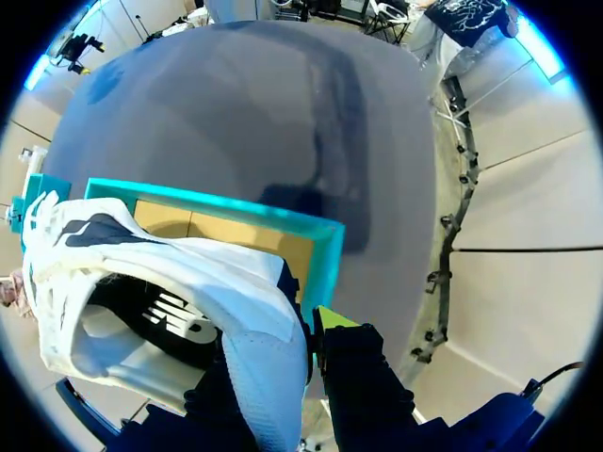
What depth would a depth sensor at the camera report for the point at <443, 220>? Reply in plain English. Estimated at 113.2 cm.
What depth would a depth sensor at the camera report for the point at <339, 304>? Reply in plain English. Estimated at 31.7 cm.
What depth would a depth sensor at the camera report for the point at <417, 115>? Reply in plain English. Estimated at 35.7 cm.
What depth would a depth sensor at the camera report for the point at <391, 332>? Reply in plain English. Estimated at 31.9 cm.
